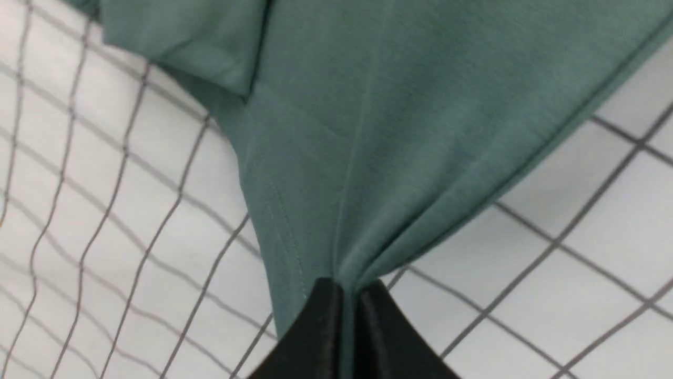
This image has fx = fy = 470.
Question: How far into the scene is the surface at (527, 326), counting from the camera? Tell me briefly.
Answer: Looks like 196 mm.

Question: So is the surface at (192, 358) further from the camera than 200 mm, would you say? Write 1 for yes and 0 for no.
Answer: 1

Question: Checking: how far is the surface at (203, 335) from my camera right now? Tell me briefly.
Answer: Somewhere near 275 mm.

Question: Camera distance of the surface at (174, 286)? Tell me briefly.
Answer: 267 mm.

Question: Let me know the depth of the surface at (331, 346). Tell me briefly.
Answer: Looks like 85 mm.

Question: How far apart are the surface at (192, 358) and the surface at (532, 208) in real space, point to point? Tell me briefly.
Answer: approx 215 mm

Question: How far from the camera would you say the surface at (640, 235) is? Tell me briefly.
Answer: Depth: 167 mm.

